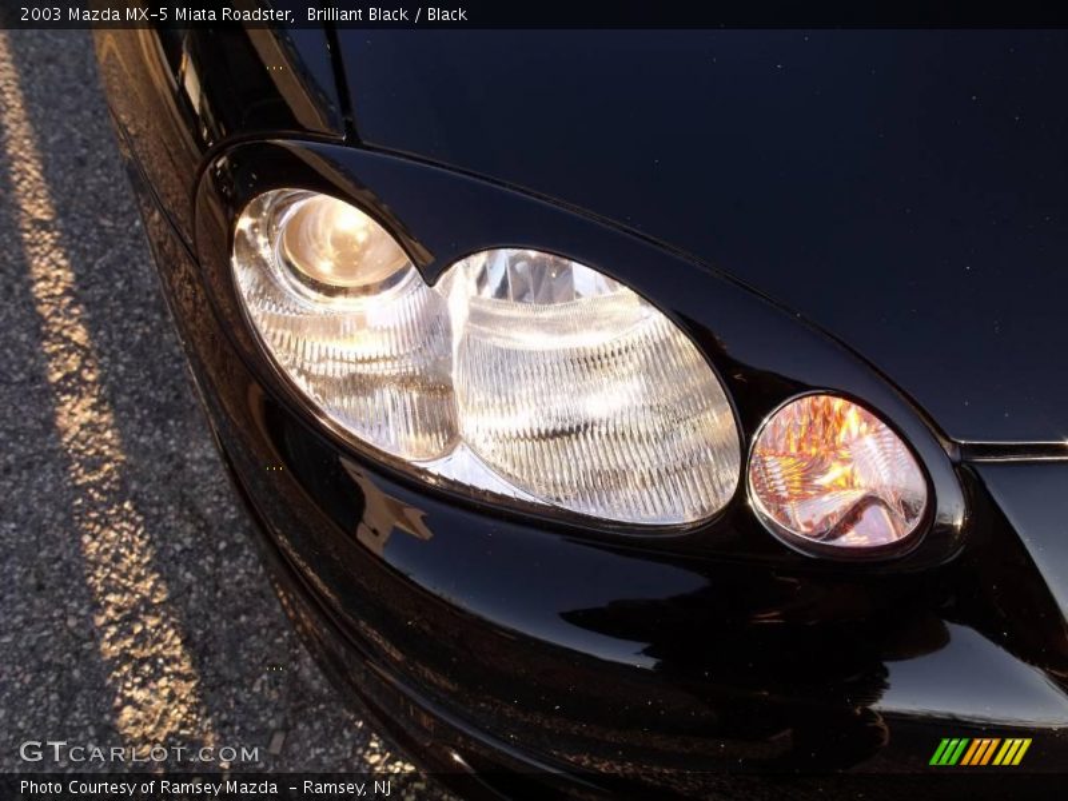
Where along the depth axis is the point at x=590, y=489, counting from the camera? About 87.9 cm
Where along the depth axis is the clear headlight lens seen at x=489, y=366, counting from the camera? About 89.6 cm
Where along the depth axis is the amber turn signal lens seen at x=835, y=475, counting from the camera? About 85.9 cm
Where along the depth axis is the point at x=581, y=515, counting from the camera? About 87.5 cm
Where along the depth axis is the point at x=274, y=636, counting from the camera? About 126.8 cm
Where along the depth axis is the point at x=116, y=616, counting from the camera? About 126.8 cm
How long would a straight line from the clear headlight lens seen at x=489, y=366 to the amber turn signal lens seen at x=835, y=475 be? About 19.7 cm
